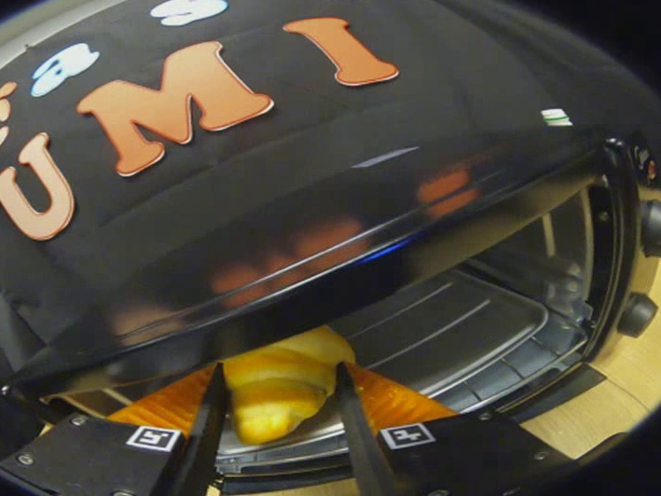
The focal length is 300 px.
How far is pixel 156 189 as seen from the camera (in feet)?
1.893

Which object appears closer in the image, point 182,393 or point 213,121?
point 182,393

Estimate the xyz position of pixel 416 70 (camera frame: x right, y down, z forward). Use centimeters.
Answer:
(23.7, -50.5, 60.0)

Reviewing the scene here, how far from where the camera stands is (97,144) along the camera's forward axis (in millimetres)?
506

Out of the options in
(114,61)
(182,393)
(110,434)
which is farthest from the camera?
(114,61)

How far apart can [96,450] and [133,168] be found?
27.15 inches

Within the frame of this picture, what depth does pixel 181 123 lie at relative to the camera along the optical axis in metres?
0.548

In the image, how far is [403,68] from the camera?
23.41 inches

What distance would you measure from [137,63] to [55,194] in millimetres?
435

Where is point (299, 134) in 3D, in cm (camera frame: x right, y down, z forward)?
(-5.9, -28.3, 60.9)

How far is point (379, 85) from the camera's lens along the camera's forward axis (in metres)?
0.603

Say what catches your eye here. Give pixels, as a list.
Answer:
- open toaster oven (329, 232)
- tray (461, 336)
- croissant (278, 391)

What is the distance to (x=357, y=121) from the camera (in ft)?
2.032

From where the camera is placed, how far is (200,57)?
50.4cm

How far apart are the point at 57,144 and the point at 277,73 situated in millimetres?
588

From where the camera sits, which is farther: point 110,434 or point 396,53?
point 396,53

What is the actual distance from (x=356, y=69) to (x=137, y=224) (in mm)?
664

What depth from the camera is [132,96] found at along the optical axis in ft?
1.618
